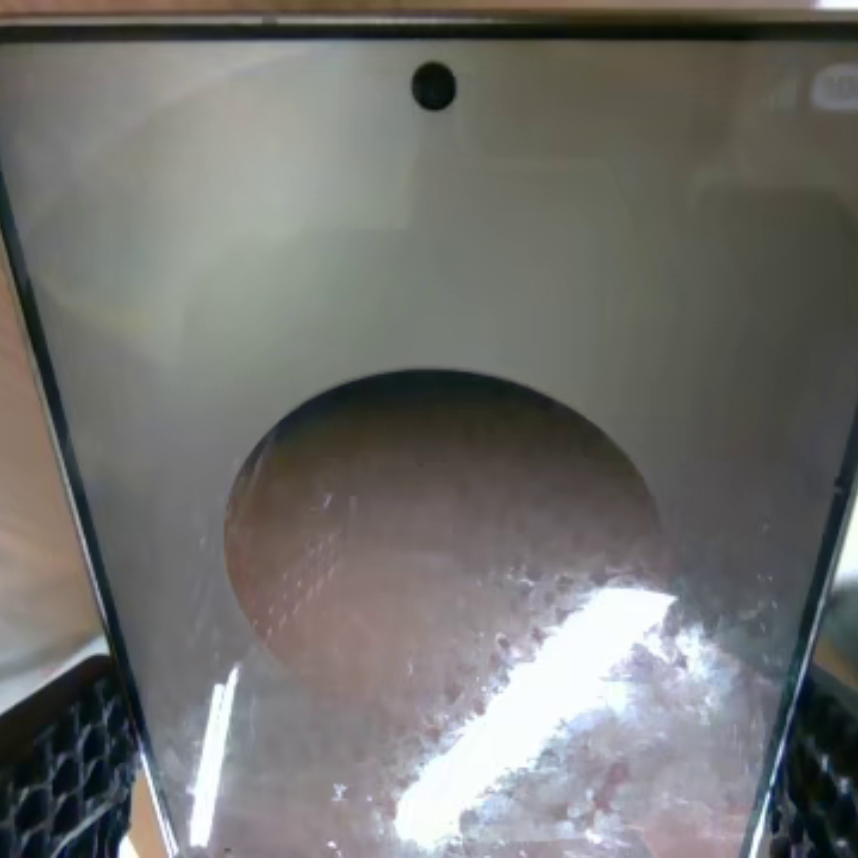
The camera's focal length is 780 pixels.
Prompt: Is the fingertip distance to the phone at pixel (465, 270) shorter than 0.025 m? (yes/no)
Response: no

